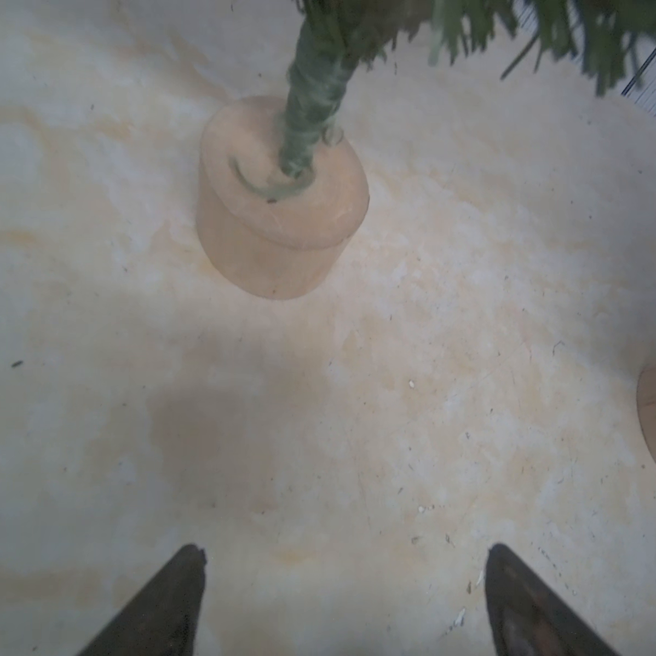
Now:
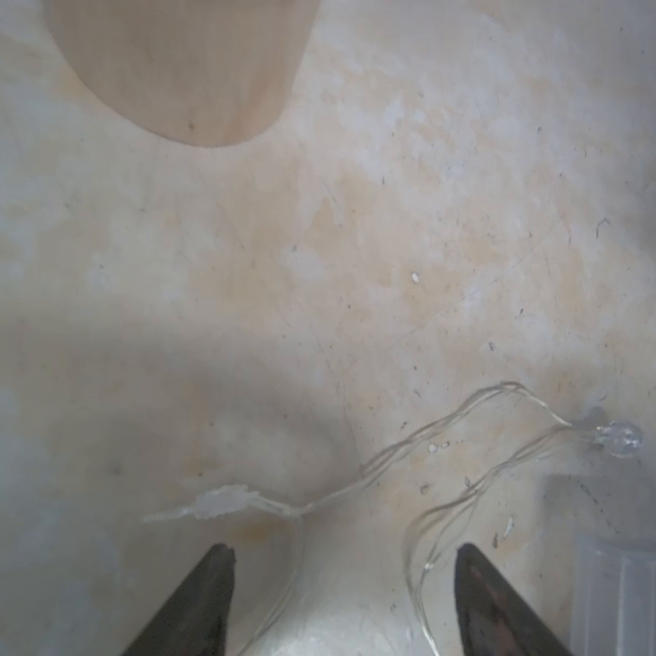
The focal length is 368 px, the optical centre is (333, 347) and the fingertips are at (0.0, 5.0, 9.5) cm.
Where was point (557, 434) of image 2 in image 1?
[520, 507]
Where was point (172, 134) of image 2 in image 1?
[261, 294]
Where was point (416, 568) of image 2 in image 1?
[406, 601]
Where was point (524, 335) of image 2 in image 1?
[493, 428]
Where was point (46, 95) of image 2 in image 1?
[192, 273]
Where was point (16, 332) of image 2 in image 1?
[166, 412]
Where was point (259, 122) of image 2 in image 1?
[313, 284]
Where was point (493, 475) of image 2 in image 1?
[468, 535]
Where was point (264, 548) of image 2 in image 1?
[299, 569]
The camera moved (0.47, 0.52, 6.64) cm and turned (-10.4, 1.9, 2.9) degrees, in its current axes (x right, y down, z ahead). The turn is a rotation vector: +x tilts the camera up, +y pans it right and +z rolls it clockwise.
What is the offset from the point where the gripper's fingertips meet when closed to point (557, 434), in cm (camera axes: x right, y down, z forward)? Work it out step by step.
Match in image 1: (520, 507)
Lens distortion: small
Without the rotation = (520, 507) rotated by (10.4, -1.9, -2.9) degrees = (501, 422)
Shift in x = 501 − 557 = -56 px
Pixels from centre = 501 − 333 = 168 px
Depth = (focal length × move right − pixels from centre × move ahead) ÷ shift = (368 × 0.47 − 168 × 6.64) ÷ (-56) = (172.96 − 1115.52) ÷ (-56) = -942.56 ÷ (-56) = 16.8 cm
Right of the camera ≈ 10.1 cm
Down from the camera ≈ 3.7 cm
From the fingertips = (right, down, depth) − fingertips = (10.1, 3.7, 16.8) − (0.0, 5.0, 9.5) = (10.1, -1.3, 7.3) cm
If I closed now, would that point be between the fingertips? no
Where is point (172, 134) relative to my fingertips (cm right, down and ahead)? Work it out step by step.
Match in image 1: (261, 294)
Lens distortion: small, but non-square pixels can throw off triangulation
Estimated depth ≈ 11.6 cm
Right of the camera ≈ -5.1 cm
Down from the camera ≈ -6.3 cm
From the fingertips = (right, down, depth) − fingertips = (-5.1, -6.3, 11.6) − (0.0, 5.0, 9.5) = (-5.1, -11.3, 2.1) cm
If I closed now, would that point be between the fingertips? no
